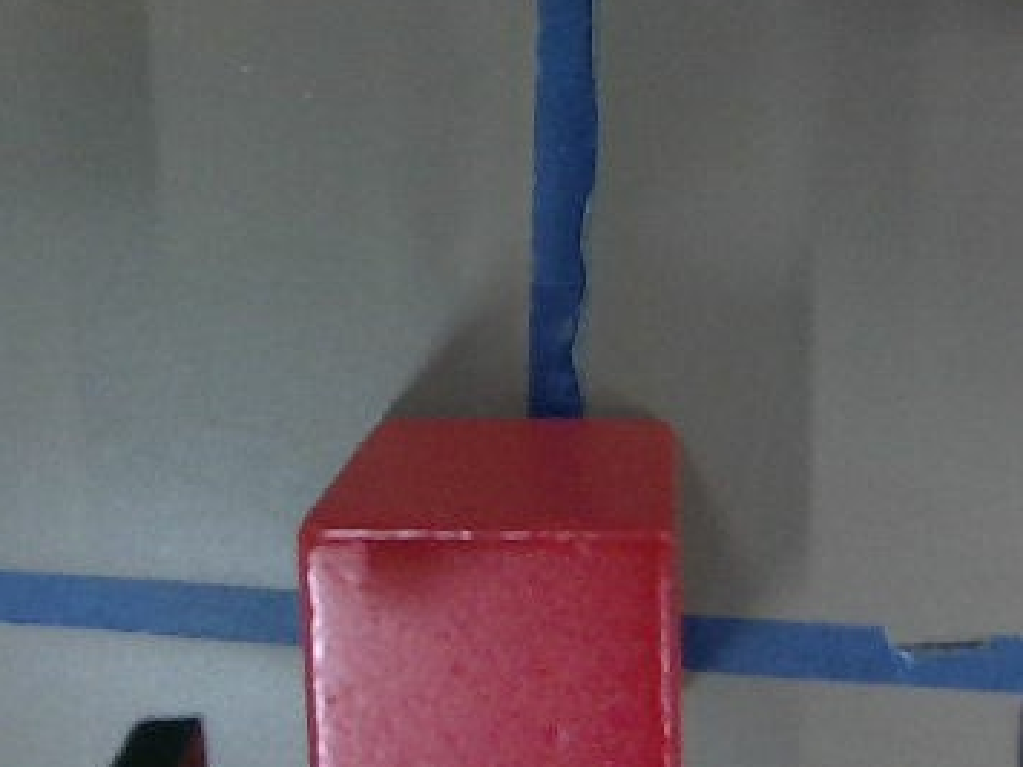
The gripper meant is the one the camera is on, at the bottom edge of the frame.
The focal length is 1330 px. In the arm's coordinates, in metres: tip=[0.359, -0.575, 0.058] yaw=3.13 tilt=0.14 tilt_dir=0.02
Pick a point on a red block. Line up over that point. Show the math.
Red block: at (501, 639)
Where the gripper would land: (613, 703)
Gap right in the image ~ -0.015 m
Gap up in the image ~ 0.009 m
Image right, in the arm's axes = (cos(yaw), sin(yaw)) = (cos(3.13), sin(3.13)) = (-1.000, 0.012)
Image up, in the arm's axes = (-sin(yaw), cos(yaw)) = (-0.012, -1.000)
Move = gap right * image right + gap up * image up = -0.015 * (-1.000, 0.012) + 0.009 * (-0.012, -1.000) = (0.015, -0.009) m
Target = tip + move = (0.359, -0.575) + (0.015, -0.009) = (0.374, -0.584) m
Distance to move = sqrt(0.015**2 + (-0.009)**2) = 0.017 m
Lined up to begin with (within 0.02 m)? 0.017 < 0.02, so yes
